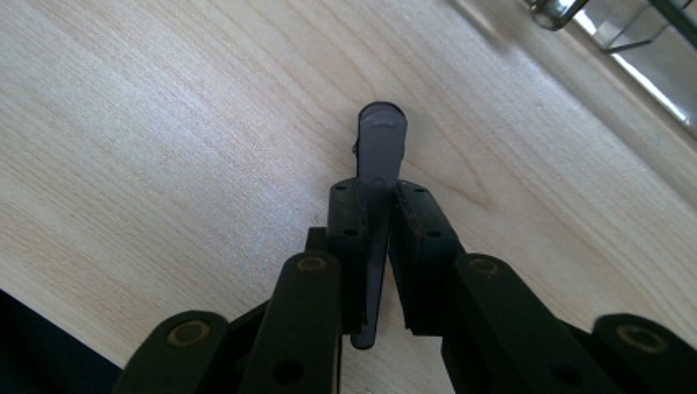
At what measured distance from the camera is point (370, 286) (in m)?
0.10

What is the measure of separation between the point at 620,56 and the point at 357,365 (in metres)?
0.13

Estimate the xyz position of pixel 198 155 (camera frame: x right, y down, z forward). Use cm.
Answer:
(-4.8, -1.3, 11.5)

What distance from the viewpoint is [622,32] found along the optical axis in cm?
10.3

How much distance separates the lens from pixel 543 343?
0.05 m

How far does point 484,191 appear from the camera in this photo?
0.12 meters

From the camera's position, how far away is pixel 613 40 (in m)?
0.10

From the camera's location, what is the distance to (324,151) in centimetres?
11.4

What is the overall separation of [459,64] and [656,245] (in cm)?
8.9

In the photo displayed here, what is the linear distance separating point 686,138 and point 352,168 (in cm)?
10.3

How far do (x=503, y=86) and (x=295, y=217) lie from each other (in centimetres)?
7.7

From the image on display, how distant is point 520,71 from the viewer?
0.350ft

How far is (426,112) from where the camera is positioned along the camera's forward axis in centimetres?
11.0

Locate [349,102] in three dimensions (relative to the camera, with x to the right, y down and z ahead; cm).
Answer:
(0.0, -2.9, 11.0)

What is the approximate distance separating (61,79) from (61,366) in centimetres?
14.4

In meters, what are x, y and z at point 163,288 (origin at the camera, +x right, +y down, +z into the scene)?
(-0.065, 0.032, 0.126)

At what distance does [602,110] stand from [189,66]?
0.417 ft

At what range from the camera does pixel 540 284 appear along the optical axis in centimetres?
12.1
